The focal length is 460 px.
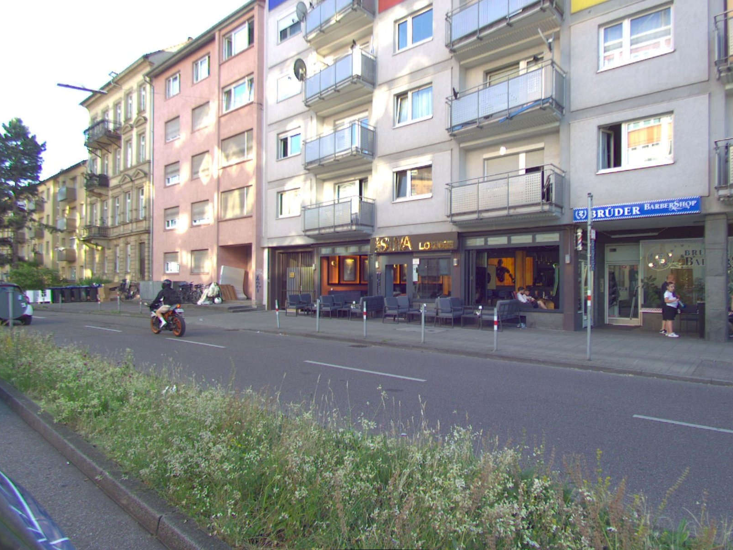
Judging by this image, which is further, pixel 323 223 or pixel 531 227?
pixel 323 223

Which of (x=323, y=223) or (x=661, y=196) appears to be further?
(x=323, y=223)

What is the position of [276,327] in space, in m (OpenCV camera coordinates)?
(-3.14, 1.81, 16.19)

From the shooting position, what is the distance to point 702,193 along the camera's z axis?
10.9 m

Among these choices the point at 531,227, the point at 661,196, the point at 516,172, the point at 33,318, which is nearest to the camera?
the point at 661,196

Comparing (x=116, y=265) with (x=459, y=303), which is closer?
(x=459, y=303)

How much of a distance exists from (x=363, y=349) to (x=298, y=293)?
458 inches

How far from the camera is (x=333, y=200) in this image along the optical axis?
2065 cm

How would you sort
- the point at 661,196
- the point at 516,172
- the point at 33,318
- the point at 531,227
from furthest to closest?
the point at 33,318, the point at 516,172, the point at 531,227, the point at 661,196

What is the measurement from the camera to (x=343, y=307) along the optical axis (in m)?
19.1

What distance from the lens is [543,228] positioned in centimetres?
1370

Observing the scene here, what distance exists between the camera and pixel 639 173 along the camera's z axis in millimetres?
11818

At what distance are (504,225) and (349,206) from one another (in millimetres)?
6058

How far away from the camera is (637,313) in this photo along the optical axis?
1564cm

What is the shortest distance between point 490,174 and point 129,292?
2888cm

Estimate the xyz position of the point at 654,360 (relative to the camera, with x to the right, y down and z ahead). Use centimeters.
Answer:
(556, 161, 859)

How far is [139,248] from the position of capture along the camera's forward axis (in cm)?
3409

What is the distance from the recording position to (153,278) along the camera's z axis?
106 ft

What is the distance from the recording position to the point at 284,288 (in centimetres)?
2356

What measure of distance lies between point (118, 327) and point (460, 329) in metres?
12.5

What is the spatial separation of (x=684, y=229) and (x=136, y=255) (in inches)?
1317

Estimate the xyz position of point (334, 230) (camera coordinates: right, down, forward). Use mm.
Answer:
(-1274, -1725, 18505)

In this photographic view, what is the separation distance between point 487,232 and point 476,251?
0.83 meters
